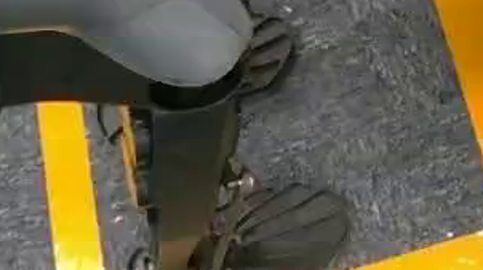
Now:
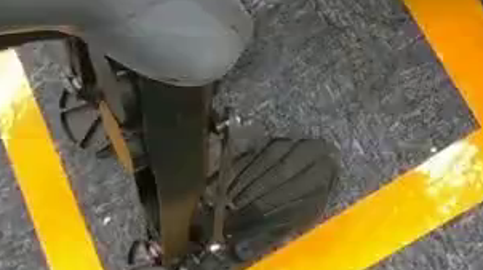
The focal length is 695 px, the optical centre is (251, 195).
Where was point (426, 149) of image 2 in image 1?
[442, 232]
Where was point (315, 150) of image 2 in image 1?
[334, 205]
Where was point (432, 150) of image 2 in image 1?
[449, 235]
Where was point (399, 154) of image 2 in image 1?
[414, 229]
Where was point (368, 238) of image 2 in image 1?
out of view
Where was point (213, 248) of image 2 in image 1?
out of view
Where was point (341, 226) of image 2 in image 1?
out of view
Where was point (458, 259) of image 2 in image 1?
out of view
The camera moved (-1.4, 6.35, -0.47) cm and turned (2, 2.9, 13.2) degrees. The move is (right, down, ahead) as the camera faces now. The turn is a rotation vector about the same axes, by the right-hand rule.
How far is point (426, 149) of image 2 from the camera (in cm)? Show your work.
Same point in image 1: (442, 232)
Lens distortion: small
Without the rotation = (442, 232) rotated by (-2, -2.9, -13.2) degrees = (411, 215)
Disparity in y = 215 - 149 = 66 px
Pixels from centre = 215 - 195 = 20 px
Depth = (focal length * move down - pixels from centre * move ahead) / disparity = (695 * 6.35 - 20 * (-0.47)) / 66 = (4413.25 - (-9.4)) / 66 = 4422.65 / 66 = 67.0 cm
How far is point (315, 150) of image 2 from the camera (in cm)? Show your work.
Same point in image 1: (334, 205)
Lens distortion: small
Without the rotation = (334, 205) rotated by (-2, -2.9, -13.2) degrees = (302, 214)
Disparity in y = 214 - 150 = 64 px
Pixels from centre = 214 - 195 = 19 px
Depth = (focal length * move down - pixels from centre * move ahead) / disparity = (695 * 6.35 - 19 * (-0.47)) / 64 = (4413.25 - (-8.93)) / 64 = 4422.18 / 64 = 69.1 cm
